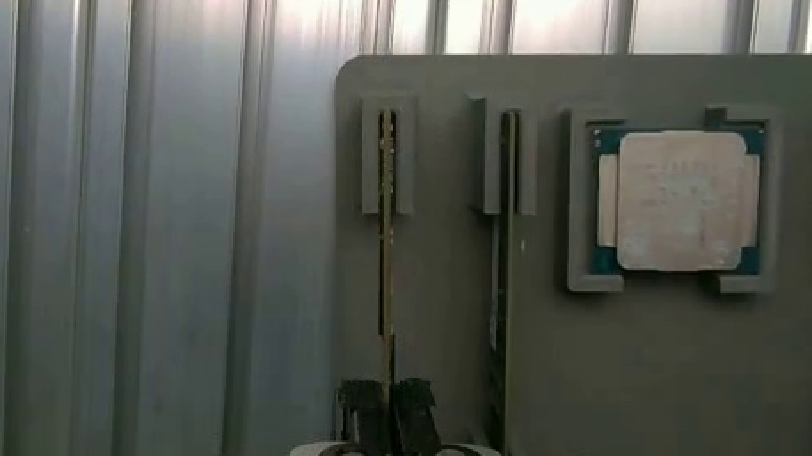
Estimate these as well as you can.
Say the depth of the square silver processor seen at 677,210. 21.5 centimetres
How wide does the hand have to open to take the square silver processor seen at 677,210? 4.9 centimetres
